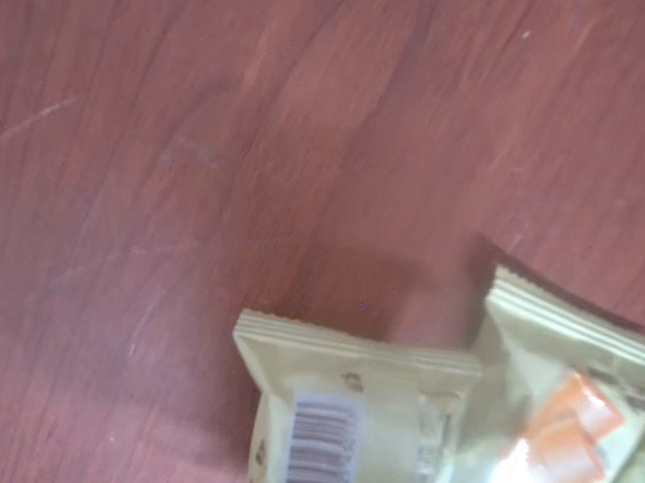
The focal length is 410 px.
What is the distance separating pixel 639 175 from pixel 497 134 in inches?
1.54

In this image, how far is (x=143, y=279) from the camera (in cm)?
10.6

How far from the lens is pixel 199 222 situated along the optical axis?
0.341ft

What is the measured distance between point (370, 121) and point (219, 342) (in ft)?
0.21

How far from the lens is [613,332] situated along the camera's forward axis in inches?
4.15

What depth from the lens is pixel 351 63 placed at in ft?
0.33

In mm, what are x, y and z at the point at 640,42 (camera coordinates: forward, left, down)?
(101, -75, -43)

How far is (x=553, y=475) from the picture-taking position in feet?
0.31

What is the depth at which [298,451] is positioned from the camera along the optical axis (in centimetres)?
6.8

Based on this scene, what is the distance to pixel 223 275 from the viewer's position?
0.11 meters

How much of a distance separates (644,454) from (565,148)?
8.3 cm

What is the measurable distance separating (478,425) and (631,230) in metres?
0.06

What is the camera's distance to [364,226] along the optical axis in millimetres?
105

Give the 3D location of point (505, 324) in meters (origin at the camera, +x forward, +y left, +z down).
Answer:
(0.099, -0.045, 0.019)

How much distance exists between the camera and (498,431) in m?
0.10

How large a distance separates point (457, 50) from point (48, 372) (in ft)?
0.42

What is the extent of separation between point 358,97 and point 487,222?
0.143 ft

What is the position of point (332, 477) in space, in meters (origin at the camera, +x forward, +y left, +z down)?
(0.068, -0.002, 0.038)
